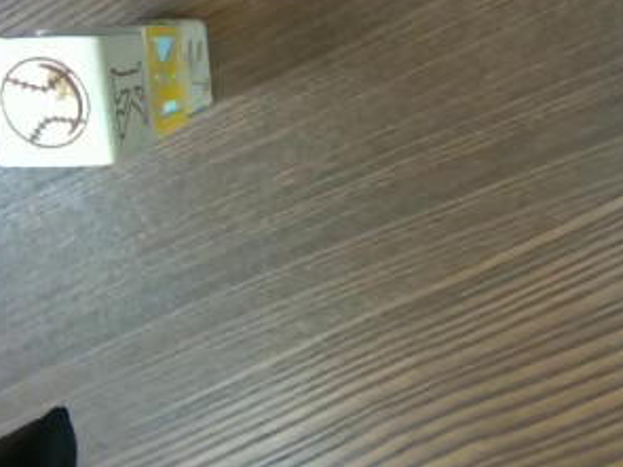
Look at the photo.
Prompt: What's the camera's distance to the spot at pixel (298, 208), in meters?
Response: 0.260 m

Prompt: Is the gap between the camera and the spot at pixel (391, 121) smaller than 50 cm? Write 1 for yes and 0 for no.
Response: 1

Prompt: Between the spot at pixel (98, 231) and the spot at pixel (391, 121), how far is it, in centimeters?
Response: 12.0 cm

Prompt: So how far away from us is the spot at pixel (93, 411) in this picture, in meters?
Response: 0.300 m

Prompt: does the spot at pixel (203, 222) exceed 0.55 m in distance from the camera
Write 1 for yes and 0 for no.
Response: 0

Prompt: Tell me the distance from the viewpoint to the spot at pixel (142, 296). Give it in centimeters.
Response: 28.1 cm

